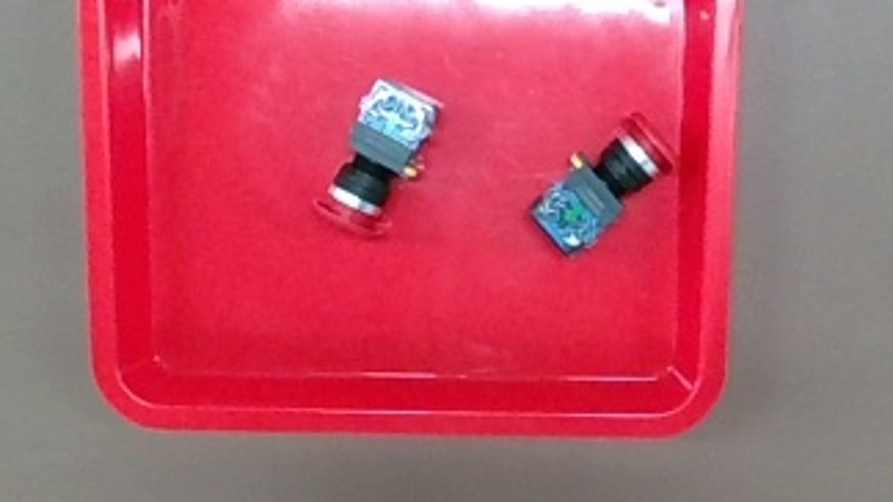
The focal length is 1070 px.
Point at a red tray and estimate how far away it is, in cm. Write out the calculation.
Pixel: (235, 31)
Opposite edges: (86, 169), (731, 180)
Size in the image = √((731 − 86)² + (180 − 169)²) = 645 px
Actual size ≈ 32.9 cm
Depth = focal length × actual size ÷ size in the image = 1070 × 32.9 ÷ 645 = 54.6 cm
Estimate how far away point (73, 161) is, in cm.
57.1
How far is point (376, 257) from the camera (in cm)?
58.0
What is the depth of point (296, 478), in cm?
59.7
